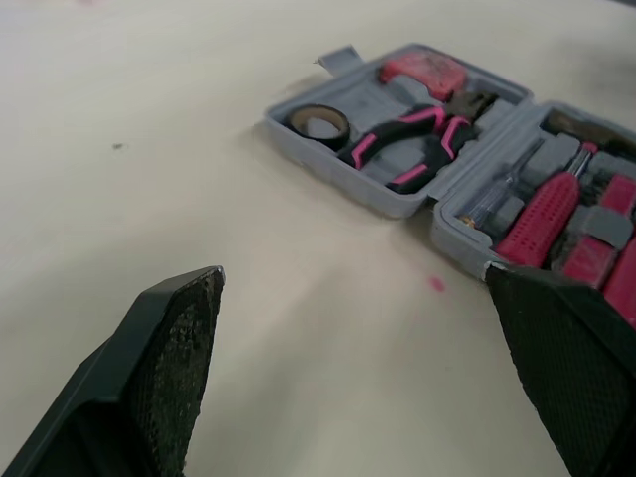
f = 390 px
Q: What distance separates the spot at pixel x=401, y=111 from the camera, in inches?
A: approx. 11 in
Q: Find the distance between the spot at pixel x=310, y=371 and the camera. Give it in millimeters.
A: approx. 155 mm
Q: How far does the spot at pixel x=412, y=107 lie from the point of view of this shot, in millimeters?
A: approx. 276 mm
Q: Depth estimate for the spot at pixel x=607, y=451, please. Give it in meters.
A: approx. 0.06 m
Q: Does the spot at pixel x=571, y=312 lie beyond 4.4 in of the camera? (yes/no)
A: no
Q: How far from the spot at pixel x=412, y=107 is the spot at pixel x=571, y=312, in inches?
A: approx. 9 in
